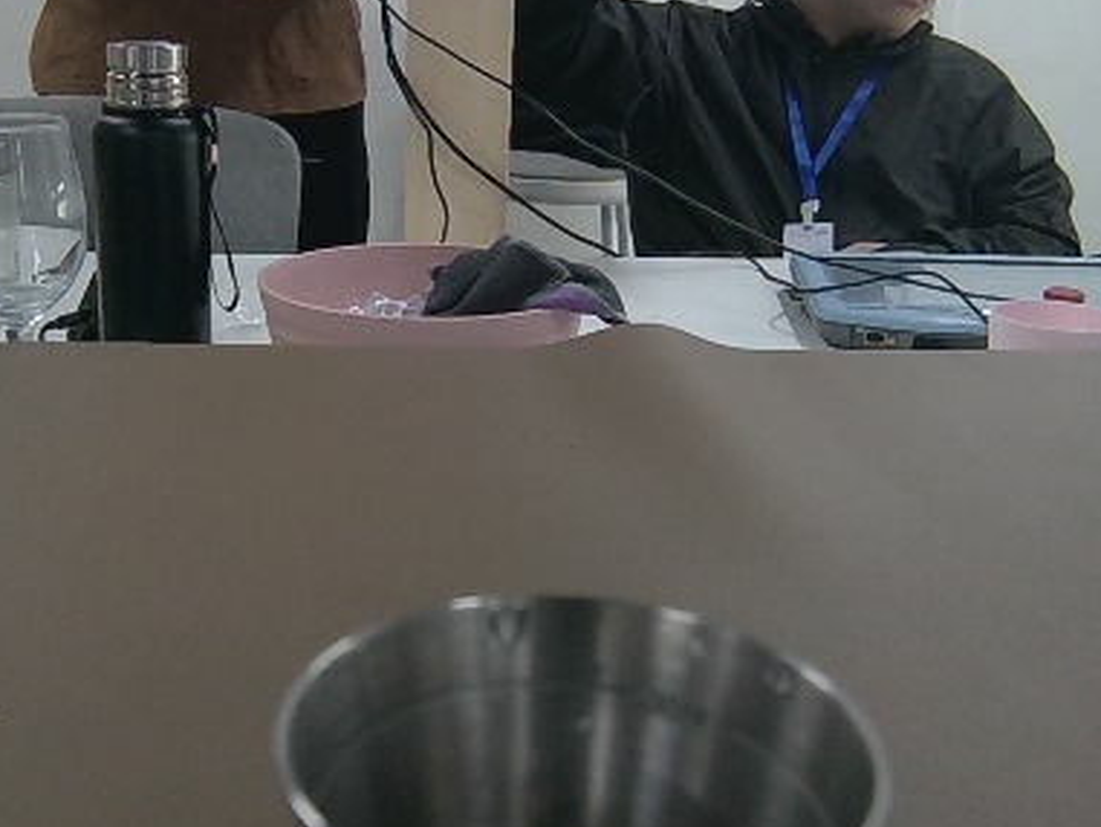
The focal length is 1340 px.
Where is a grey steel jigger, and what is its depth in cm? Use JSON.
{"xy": [588, 816], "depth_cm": 20.5}
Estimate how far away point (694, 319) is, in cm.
110.4
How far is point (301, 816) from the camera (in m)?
0.17
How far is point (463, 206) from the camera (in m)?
1.21
